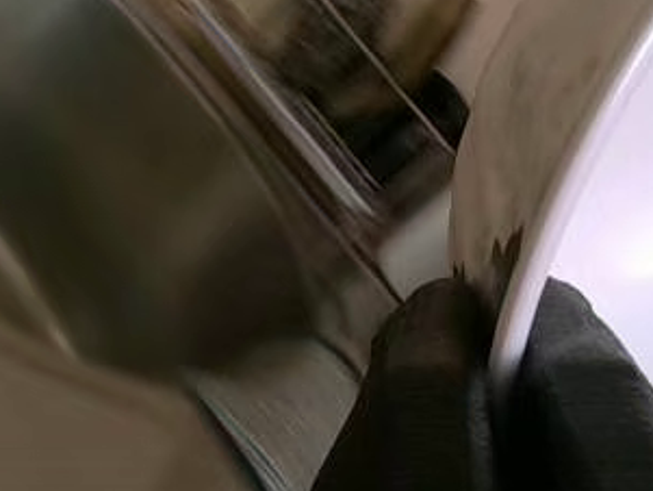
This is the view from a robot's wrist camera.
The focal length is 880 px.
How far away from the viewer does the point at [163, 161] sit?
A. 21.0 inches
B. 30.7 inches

A.

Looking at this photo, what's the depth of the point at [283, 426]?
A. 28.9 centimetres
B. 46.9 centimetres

A.

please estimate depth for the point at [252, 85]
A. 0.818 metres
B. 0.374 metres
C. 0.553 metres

C.

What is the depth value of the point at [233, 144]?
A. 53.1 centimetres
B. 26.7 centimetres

A.

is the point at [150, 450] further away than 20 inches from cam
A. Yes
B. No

B.

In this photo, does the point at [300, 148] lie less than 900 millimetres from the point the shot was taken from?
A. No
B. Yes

B.

